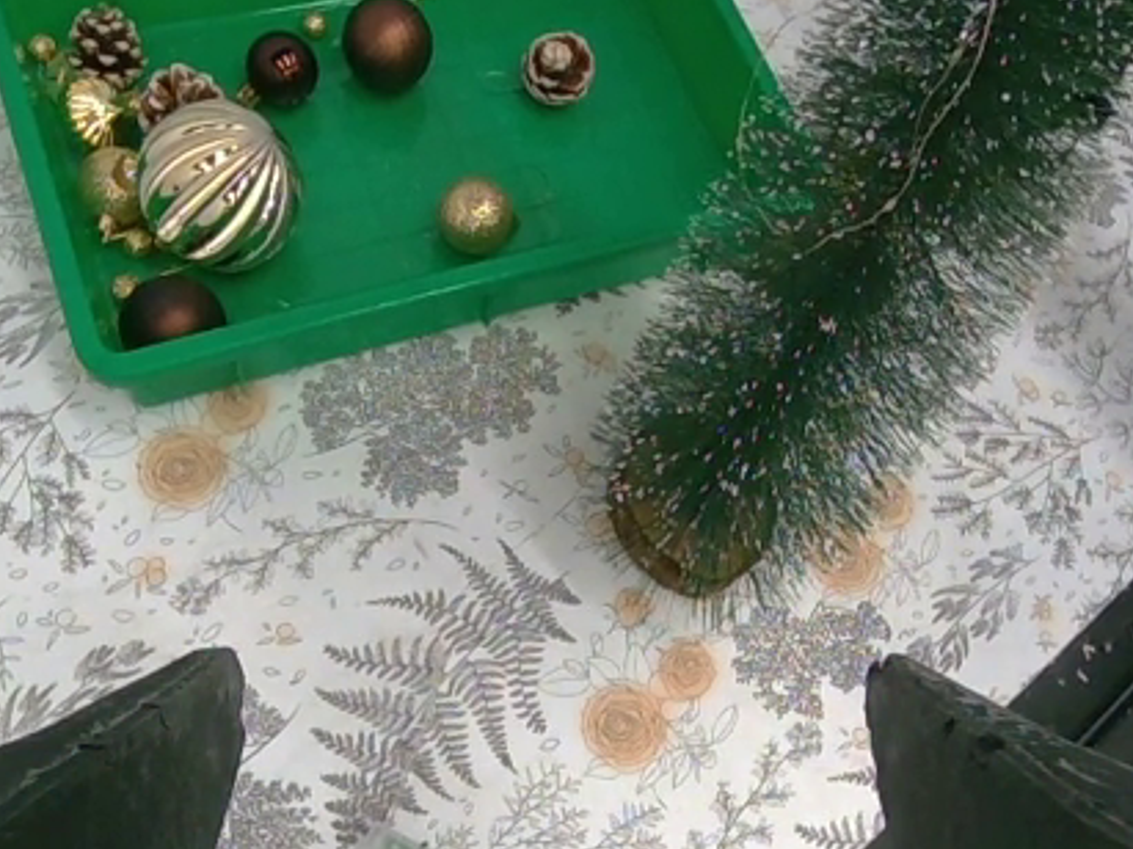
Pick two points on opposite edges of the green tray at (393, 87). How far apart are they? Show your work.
True span ≈ 37.0 cm
Edge pixels: (27, 181), (732, 2)
Span in pixels = sqrt((732 - 27)^2 + (181 - 2)^2) = 727 px
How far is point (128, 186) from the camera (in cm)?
50.6
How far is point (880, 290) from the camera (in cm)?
32.7
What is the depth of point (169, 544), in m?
0.487
